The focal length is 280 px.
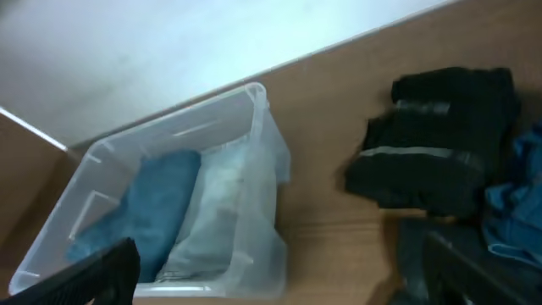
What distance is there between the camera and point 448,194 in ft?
0.90

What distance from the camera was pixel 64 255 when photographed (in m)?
0.44

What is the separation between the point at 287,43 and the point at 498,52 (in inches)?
14.55

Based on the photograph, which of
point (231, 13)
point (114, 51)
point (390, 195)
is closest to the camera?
point (390, 195)

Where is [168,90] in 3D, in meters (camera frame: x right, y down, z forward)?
(-0.269, -0.165, 0.739)

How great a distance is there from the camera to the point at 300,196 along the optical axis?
40.9 centimetres

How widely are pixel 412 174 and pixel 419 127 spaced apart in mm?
70

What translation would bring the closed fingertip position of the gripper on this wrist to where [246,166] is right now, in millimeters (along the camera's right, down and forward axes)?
(-24, -18, 216)

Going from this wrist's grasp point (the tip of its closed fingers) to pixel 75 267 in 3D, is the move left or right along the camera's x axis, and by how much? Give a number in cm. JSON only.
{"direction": "left", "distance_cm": 4.9}

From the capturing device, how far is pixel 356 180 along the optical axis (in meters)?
0.34

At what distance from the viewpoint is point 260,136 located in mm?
336

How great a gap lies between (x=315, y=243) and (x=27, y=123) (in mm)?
1046

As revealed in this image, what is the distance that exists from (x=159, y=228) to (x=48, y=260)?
0.20 meters

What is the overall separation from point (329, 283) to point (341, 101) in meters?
0.30

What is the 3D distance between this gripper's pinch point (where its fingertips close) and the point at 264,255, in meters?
0.22

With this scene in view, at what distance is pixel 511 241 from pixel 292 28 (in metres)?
0.50

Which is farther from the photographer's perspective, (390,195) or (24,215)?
(24,215)

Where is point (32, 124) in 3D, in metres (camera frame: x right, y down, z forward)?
(-0.790, -0.089, 0.911)

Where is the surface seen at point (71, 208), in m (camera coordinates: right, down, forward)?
(-0.342, 0.100, 0.473)

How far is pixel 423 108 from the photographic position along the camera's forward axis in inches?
13.39

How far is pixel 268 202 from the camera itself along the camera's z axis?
0.36 m

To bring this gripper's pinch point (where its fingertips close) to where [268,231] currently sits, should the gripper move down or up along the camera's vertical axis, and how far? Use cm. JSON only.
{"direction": "down", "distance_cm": 6.3}

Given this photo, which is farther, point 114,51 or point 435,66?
point 114,51

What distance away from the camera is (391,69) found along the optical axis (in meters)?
0.47

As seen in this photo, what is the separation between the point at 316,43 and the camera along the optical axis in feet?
1.96

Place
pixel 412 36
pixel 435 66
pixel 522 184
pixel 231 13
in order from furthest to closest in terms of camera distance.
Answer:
pixel 231 13 → pixel 412 36 → pixel 435 66 → pixel 522 184

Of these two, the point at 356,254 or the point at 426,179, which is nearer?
the point at 426,179
